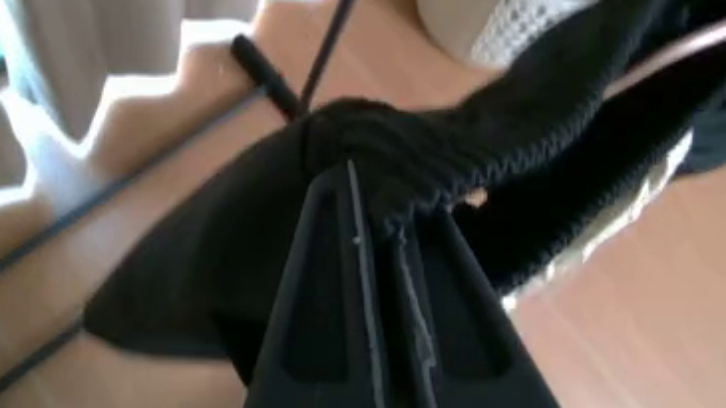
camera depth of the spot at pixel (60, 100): 37 inches.
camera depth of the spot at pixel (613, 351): 53 inches.
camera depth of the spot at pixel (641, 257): 56 inches.
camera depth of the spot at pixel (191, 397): 42 inches.
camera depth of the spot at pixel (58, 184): 43 inches.
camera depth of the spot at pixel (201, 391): 43 inches.
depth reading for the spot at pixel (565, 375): 51 inches.
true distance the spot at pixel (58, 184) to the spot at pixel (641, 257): 46 inches.
